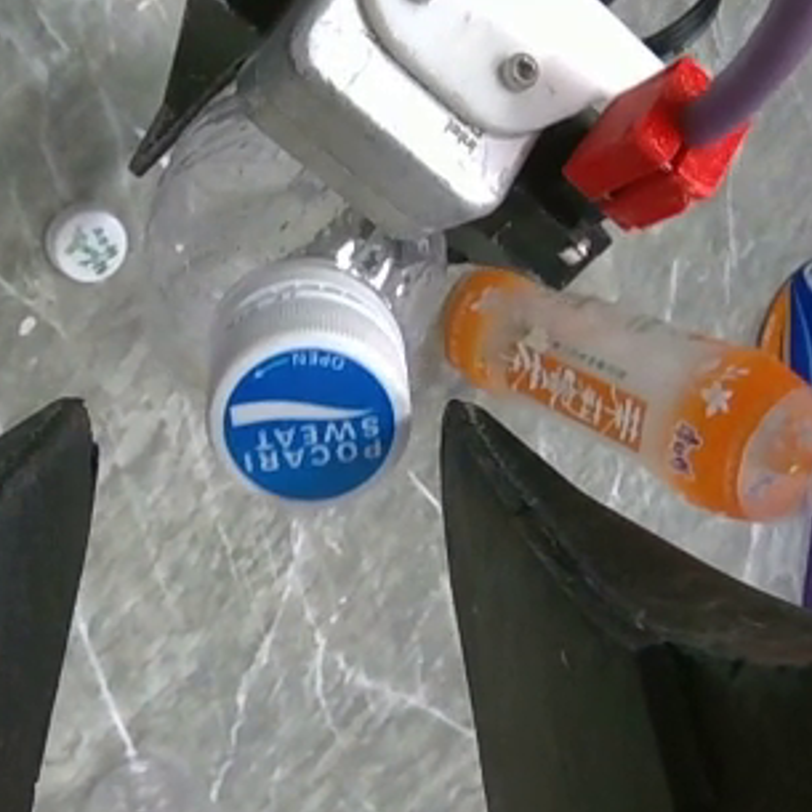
If the camera were level and pointing due south, would the bottle at (725, 424) be toward the east or west? -> West.
Asked to hand over the left-hand one of the two as seen in the picture, which would you give, the white cap at (307, 368) or the bottle at (725, 424)? -> The white cap.
Were the two exactly the same model, which would appear bigger in this gripper's view, the white cap at (307, 368) or the bottle at (725, 424)? -> The white cap.
Is the arm more likely to bump nearby things while moving the white cap at (307, 368) than while moving the bottle at (725, 424)? -> No.
Would a student be correct in claiming the camera is closer to the white cap at (307, 368) than to the bottle at (725, 424)? -> Yes.
